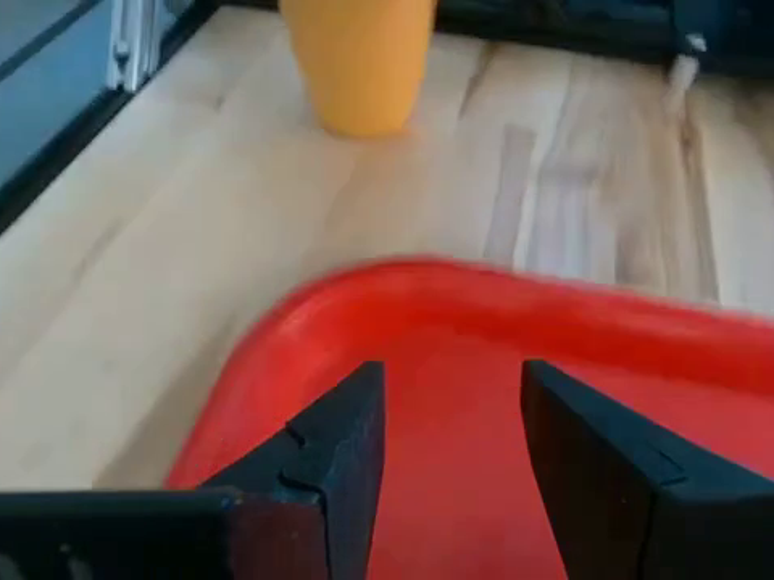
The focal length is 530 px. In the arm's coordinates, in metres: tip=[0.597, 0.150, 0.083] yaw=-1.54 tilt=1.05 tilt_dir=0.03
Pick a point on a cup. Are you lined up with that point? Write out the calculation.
Cup: at (355, 60)
Going straight down, the gripper lands at: (442, 502)
Gap right in the image ≈ -0.036 m
Gap up in the image ≈ 0.177 m
Image right, in the arm's axes = (cos(yaw), sin(yaw)) = (cos(-1.54), sin(-1.54)) = (0.031, -1.000)
Image up, in the arm's axes = (-sin(yaw), cos(yaw)) = (1.000, 0.031)
Move = gap right * image right + gap up * image up = -0.036 * (0.031, -1.000) + 0.177 * (1.000, 0.031) = (0.176, 0.041) m
Target = tip + move = (0.597, 0.150) + (0.176, 0.041) = (0.773, 0.191) m
Length of the move = sqrt(0.176^2 + 0.041^2) = 0.181 m
Lined up (within 0.02 m)? 0.181 >= 0.02, so no
